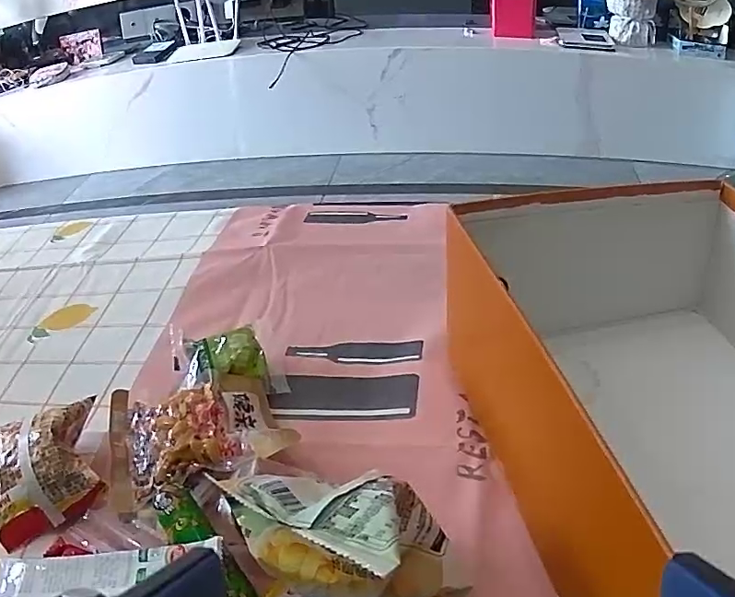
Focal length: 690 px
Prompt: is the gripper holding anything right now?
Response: nothing visible between the jaws

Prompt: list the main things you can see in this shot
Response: There are several snack packets, an open orange box, a pink mat, a lemon-print tablecloth, and a counter behind with cables and assorted items on it.

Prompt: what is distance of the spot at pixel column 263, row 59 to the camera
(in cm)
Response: 175.3

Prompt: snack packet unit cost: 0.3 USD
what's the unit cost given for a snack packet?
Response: The snack packet unit cost is 0.3 USD.

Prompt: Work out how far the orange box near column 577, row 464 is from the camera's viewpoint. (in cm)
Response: 27.0

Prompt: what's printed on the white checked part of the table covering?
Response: It has yellow lemons with green leaves printed over a grid of lines.

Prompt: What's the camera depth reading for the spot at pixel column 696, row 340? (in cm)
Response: 47.2

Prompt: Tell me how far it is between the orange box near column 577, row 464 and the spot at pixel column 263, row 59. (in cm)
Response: 168.3

